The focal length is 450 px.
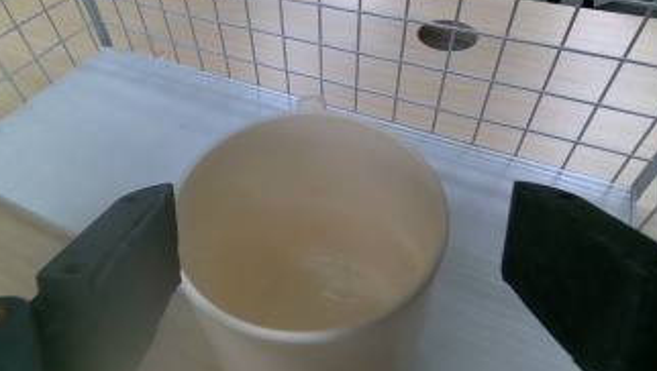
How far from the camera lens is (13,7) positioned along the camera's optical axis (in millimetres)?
458

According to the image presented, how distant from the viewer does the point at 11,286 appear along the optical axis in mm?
235

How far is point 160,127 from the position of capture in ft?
0.96

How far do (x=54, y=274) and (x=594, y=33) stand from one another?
0.44 m

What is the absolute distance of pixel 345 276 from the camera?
0.686 feet

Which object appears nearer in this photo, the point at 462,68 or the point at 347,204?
the point at 347,204

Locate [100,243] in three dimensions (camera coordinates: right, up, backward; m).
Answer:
(-0.037, -0.009, -0.069)

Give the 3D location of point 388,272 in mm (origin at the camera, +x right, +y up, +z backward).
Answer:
(26, -38, -196)

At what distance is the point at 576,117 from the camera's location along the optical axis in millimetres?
314

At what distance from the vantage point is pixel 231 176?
0.523 ft

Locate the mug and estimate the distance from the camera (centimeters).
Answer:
(309, 243), 20.4 centimeters

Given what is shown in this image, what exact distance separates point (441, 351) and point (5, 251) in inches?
9.75

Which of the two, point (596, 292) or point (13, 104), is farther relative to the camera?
point (13, 104)

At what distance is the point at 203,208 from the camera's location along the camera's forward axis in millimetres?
151

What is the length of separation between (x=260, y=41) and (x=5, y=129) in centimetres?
21.1

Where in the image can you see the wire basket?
[278,29]

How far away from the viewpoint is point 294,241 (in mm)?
201

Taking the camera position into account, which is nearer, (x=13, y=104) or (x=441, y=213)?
(x=441, y=213)

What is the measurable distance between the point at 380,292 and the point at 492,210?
0.269 ft
